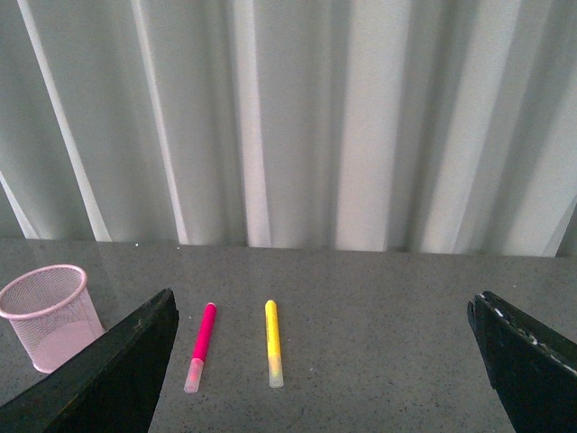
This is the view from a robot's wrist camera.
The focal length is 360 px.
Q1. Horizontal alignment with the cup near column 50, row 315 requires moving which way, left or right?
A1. left

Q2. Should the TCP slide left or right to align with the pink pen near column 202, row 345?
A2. left

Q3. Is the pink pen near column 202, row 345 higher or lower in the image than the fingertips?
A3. lower

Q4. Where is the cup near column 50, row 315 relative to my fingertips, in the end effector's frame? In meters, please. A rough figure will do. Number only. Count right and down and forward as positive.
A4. (-0.26, 0.20, 0.20)

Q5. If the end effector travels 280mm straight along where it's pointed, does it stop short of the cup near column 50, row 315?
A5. nope

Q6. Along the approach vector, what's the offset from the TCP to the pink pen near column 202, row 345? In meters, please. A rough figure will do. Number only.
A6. 0.23

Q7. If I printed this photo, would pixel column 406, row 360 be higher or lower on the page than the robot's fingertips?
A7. lower

